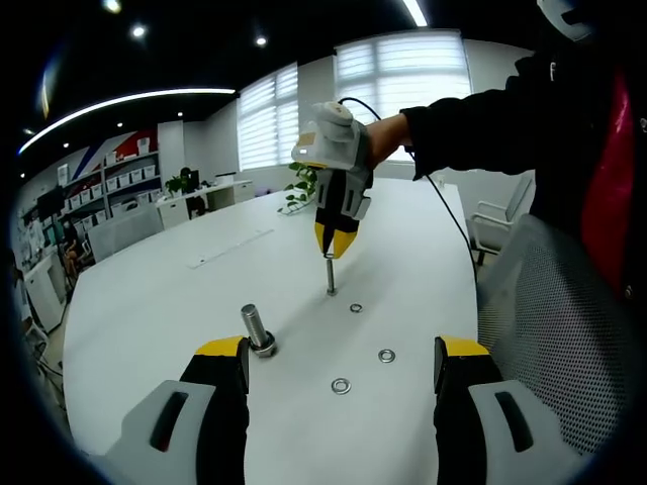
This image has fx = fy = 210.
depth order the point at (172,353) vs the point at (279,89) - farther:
point at (279,89)
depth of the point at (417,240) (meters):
0.53
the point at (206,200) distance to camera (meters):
2.63
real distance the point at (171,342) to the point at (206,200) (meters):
3.01
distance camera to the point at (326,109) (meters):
0.18
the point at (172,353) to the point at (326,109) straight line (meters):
0.36
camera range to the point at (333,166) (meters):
0.22
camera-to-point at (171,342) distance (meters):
0.22
